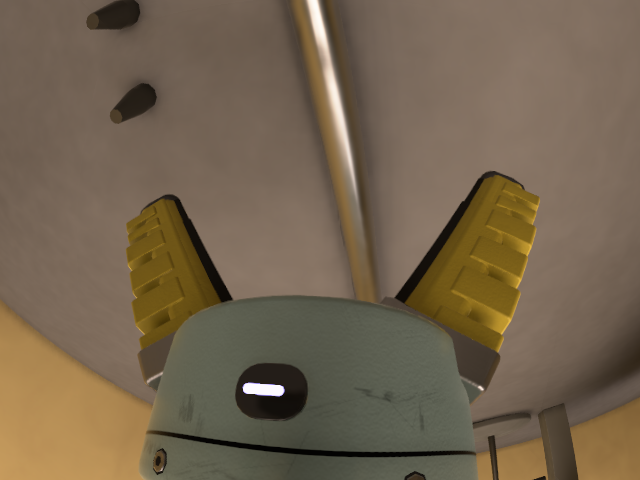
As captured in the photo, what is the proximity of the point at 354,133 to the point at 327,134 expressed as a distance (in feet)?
0.070

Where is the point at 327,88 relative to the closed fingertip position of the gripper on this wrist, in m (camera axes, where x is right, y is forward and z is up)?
(0.003, 0.088, 0.098)

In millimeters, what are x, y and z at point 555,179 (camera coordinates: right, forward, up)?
(264, 272, 68)

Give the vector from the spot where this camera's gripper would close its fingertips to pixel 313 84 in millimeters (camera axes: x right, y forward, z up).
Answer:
(-7, 90, 103)

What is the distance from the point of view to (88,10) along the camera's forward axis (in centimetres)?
17.2

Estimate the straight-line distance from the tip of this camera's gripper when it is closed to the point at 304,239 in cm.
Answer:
24.4

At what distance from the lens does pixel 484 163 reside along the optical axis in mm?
272

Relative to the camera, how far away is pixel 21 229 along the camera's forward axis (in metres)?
0.389

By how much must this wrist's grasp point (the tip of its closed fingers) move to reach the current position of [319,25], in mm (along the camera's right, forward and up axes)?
(-3, 55, 133)

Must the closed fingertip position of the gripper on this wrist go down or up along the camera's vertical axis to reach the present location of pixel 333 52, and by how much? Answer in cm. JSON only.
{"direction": "up", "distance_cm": 11.9}

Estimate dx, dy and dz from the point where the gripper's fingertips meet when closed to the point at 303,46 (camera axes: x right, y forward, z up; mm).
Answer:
(-14, 70, 125)

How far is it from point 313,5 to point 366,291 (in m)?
0.303

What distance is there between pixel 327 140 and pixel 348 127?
2.1 centimetres

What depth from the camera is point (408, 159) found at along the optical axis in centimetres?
27.9

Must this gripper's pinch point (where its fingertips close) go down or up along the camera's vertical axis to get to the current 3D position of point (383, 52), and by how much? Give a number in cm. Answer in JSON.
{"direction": "up", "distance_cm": 13.8}

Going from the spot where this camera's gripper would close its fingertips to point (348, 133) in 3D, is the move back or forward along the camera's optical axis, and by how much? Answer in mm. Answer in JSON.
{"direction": "forward", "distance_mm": 114}

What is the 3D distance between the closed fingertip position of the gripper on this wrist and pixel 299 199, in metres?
0.207

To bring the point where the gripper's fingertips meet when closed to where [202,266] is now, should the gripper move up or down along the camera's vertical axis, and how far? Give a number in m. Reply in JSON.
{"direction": "down", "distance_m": 0.019}

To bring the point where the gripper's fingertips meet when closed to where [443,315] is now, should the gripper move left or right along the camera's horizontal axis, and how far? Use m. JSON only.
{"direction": "right", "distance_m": 0.023}

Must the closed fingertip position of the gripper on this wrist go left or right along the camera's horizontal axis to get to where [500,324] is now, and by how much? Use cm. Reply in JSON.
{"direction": "right", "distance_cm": 3.8}
